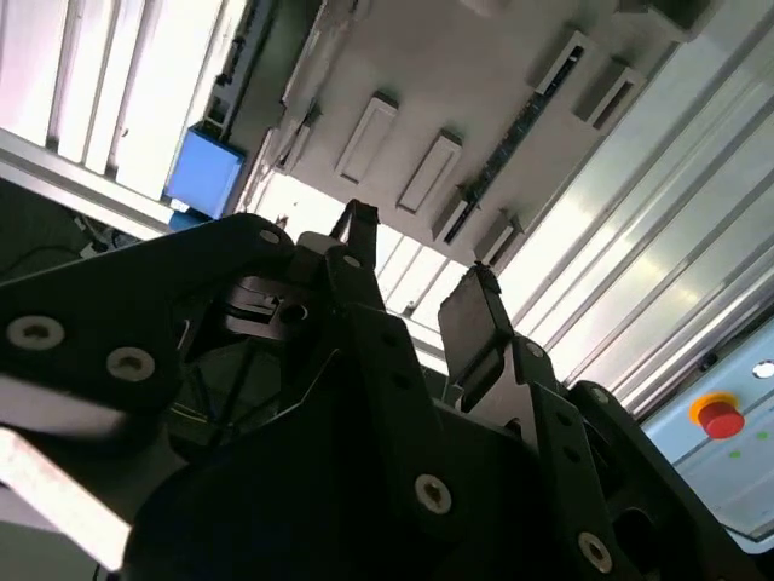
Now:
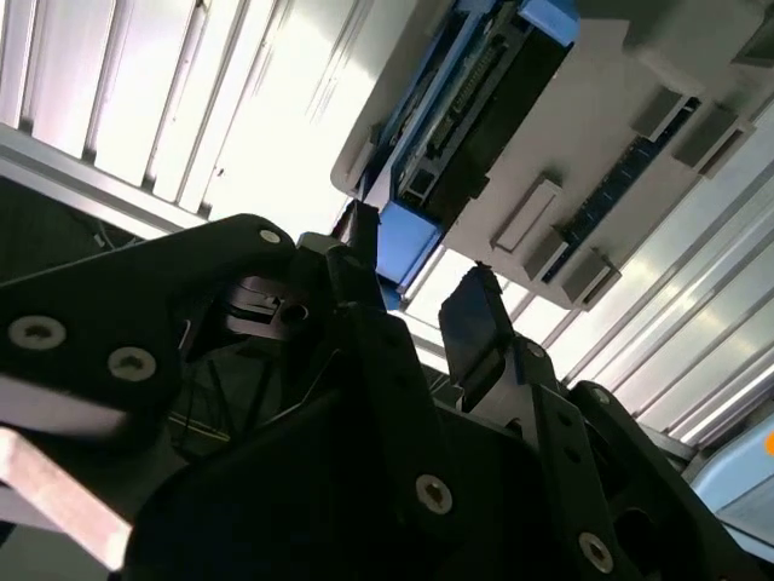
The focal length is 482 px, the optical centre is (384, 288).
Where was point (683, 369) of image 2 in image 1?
[609, 337]
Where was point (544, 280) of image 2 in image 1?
[447, 240]
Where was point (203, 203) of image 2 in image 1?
[111, 166]
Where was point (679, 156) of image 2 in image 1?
[578, 112]
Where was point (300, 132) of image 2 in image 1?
[197, 91]
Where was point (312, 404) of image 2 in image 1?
on the gripper
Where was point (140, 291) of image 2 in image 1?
on the gripper
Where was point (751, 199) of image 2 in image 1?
[660, 158]
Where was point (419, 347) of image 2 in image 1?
hidden
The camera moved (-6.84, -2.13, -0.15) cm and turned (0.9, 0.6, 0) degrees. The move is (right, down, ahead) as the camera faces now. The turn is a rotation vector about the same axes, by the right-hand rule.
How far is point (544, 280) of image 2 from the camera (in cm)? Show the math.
Match in image 1: (447, 240)
Lens distortion: small
Without the rotation = (447, 240) rotated by (-0.9, -0.6, 0) degrees = (442, 248)
Parallax in x = 442 - 544 = -102 px
Pixels from centre = 442 - 384 = 58 px
Depth = (focal length * move right - pixels from centre * move ahead) / parallax = (482 * (-6.84) - 58 * (-0.15)) / (-102) = (-3296.88 - (-8.7)) / (-102) = -3288.18 / (-102) = 32.2 cm
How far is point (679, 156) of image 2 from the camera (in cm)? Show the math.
Match in image 1: (578, 112)
Lens distortion: small
Without the rotation = (578, 112) rotated by (-0.9, -0.6, 0) degrees = (571, 121)
Parallax in x = 571 - 679 = -108 px
Pixels from centre = 571 - 384 = 187 px
Depth = (focal length * move right - pixels from centre * move ahead) / parallax = (482 * (-6.84) - 187 * (-0.15)) / (-108) = (-3296.88 - (-28.05)) / (-108) = -3268.83 / (-108) = 30.3 cm
